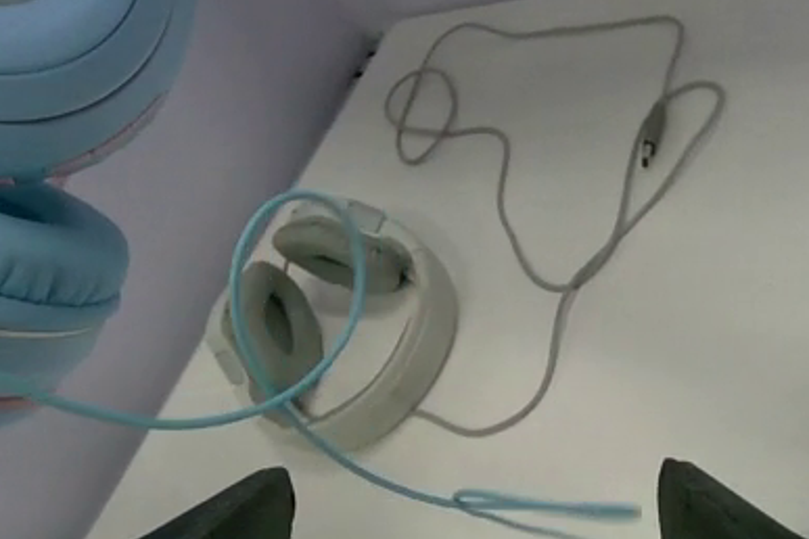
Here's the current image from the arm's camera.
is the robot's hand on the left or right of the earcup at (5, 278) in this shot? Right.
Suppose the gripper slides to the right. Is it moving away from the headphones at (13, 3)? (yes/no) Yes.
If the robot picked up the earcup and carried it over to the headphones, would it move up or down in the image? Up.
